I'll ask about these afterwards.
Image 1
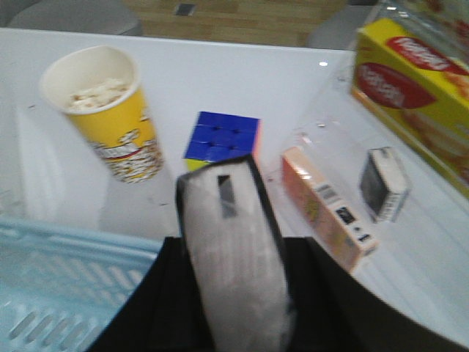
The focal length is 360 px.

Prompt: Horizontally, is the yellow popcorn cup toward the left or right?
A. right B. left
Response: B

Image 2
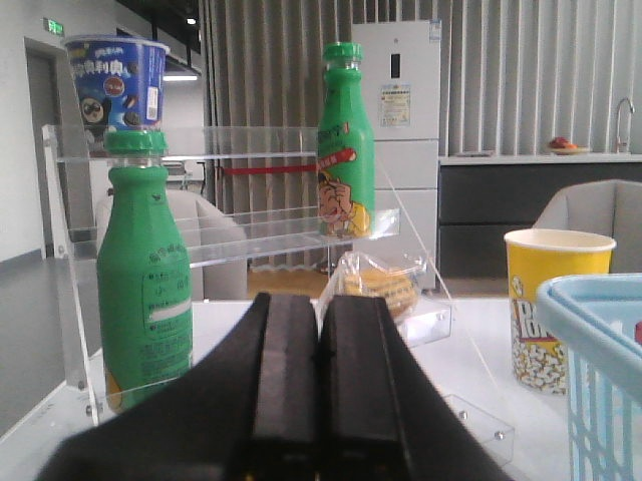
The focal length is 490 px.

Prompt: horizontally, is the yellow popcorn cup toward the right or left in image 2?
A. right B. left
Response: A

